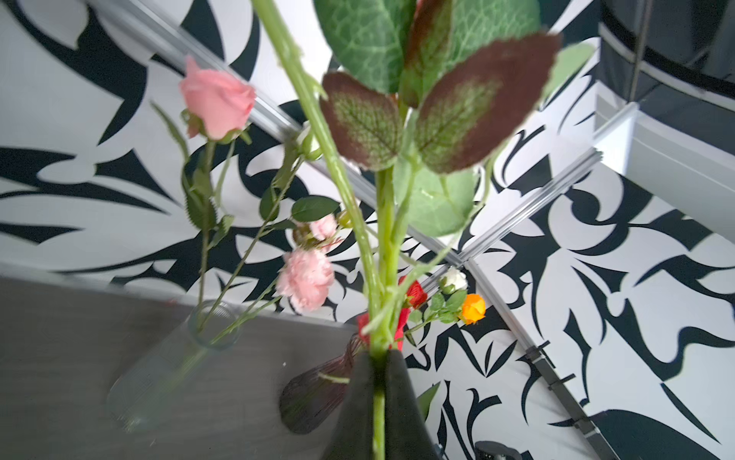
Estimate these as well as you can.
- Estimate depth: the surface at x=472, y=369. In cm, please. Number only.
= 78.3
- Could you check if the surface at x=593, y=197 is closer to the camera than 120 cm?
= Yes.
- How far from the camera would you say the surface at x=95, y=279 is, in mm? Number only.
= 448
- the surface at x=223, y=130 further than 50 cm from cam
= No.
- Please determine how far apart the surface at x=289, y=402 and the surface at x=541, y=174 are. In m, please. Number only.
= 0.868
